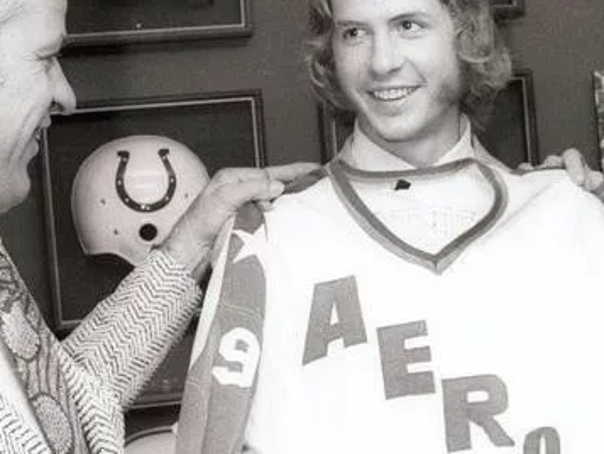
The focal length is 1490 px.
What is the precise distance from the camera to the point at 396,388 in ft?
7.41

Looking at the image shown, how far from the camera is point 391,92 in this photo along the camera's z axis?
242cm

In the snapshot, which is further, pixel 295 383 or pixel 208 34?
pixel 208 34

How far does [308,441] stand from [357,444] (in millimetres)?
75

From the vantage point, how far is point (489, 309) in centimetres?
232

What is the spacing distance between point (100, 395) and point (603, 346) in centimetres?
79

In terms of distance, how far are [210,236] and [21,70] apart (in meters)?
0.71

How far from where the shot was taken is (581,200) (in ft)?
8.06

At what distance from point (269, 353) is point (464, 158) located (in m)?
0.48

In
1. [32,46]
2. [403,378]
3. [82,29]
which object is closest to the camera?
[32,46]

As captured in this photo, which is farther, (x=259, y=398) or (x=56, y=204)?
(x=56, y=204)

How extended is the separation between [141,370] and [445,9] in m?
0.78

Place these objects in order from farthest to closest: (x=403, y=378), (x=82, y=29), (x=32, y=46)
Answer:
(x=82, y=29) → (x=403, y=378) → (x=32, y=46)

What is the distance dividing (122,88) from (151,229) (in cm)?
34

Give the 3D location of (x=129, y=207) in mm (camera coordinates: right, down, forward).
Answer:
(-372, -42, 3260)

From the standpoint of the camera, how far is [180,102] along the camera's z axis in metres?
3.34

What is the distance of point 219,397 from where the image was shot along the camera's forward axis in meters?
2.27

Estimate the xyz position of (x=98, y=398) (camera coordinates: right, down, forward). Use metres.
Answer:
(-0.28, 0.24, 2.08)

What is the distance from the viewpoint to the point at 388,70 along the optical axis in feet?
7.85

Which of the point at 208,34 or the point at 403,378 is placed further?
the point at 208,34

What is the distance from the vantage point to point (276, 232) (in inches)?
94.9

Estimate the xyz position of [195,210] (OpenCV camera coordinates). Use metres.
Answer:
(-0.18, -0.03, 2.54)

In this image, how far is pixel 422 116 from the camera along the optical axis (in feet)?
7.92
